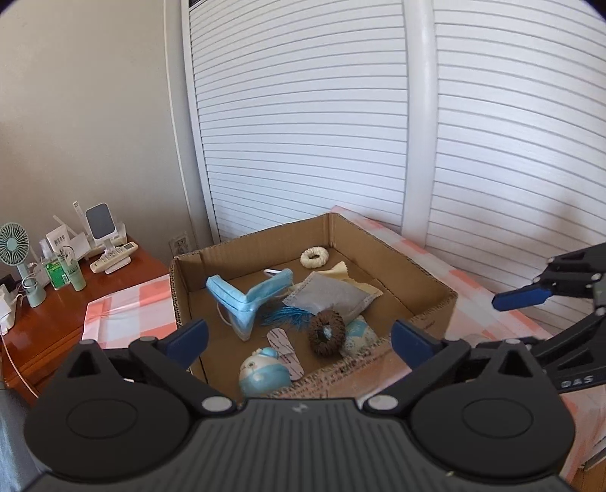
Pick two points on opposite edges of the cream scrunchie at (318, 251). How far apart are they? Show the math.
Real size ≈ 4.3 cm
Edges: (301, 262), (328, 253)
Size in pixels = √((328 − 301)² + (262 − 253)²) = 28 px
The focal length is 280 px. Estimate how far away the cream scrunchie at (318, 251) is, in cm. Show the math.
Distance from the camera = focal length × real size ÷ size in pixels = 280 × 4.3 ÷ 28 = 43.0 cm
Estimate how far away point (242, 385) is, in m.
0.21
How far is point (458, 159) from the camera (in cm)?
37.8
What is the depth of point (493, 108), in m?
0.30
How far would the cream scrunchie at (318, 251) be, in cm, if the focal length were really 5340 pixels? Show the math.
Distance from the camera = focal length × real size ÷ size in pixels = 5340 × 4.3 ÷ 28 = 820.1 cm
